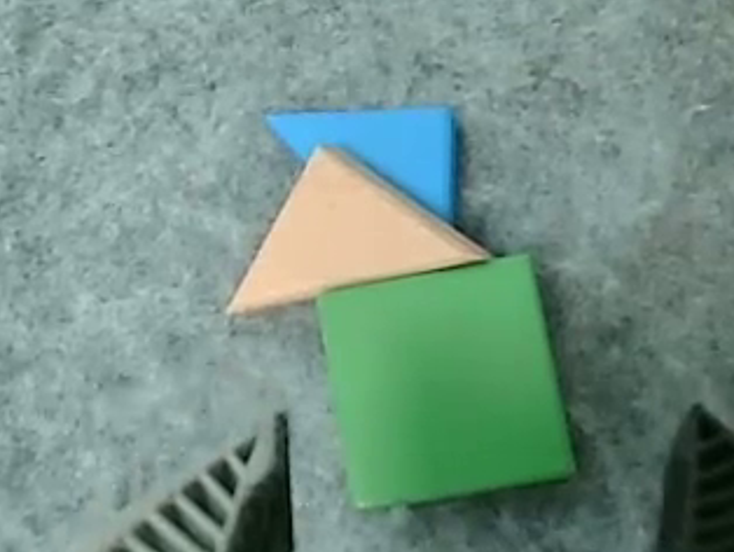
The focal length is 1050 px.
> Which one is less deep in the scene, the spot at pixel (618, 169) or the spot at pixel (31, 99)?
the spot at pixel (618, 169)
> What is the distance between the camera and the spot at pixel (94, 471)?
17.0 cm
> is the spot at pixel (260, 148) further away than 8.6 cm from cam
yes
